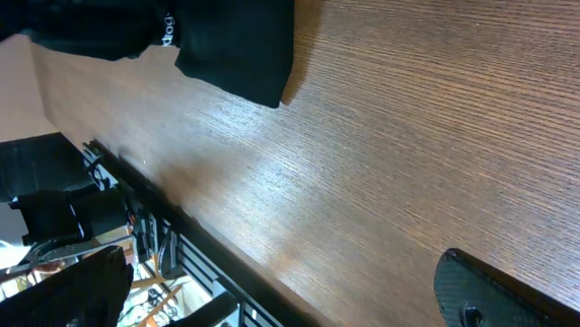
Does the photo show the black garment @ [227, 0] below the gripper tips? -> No.
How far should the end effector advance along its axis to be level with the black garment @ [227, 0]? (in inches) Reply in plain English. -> Looking down the gripper's axis, the fingertips are behind the black garment @ [227, 0] by 8.5 in.
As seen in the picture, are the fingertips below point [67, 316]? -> No.
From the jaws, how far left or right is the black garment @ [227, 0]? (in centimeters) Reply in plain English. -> Relative to the jaws, the side-to-side position of the black garment @ [227, 0] is 4.5 cm to the left.
